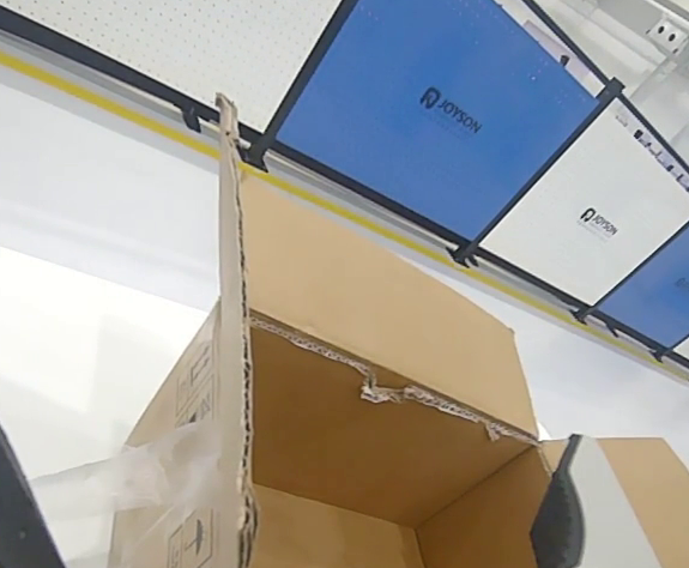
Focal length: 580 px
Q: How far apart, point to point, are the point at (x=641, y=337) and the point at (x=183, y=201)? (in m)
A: 4.119 m
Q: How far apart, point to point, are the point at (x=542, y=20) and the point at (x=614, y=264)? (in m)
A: 1.911 m
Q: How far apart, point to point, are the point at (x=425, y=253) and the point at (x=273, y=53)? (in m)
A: 1.289 m
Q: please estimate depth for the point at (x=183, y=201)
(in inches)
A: 84.0 in
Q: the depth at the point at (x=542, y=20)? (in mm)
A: 2773 mm
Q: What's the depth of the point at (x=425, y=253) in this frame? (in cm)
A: 324.8 cm
